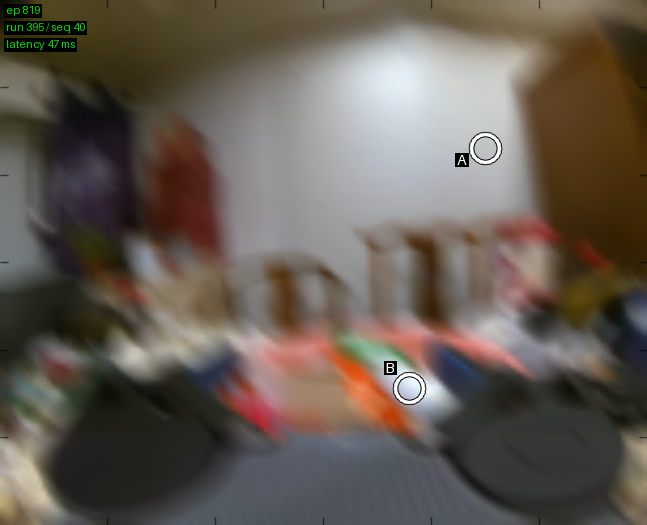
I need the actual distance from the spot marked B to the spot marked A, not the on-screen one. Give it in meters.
roughly 1.544m
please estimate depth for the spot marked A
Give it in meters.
That's 1.378m.
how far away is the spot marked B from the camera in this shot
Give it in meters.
Depth: 0.258m.
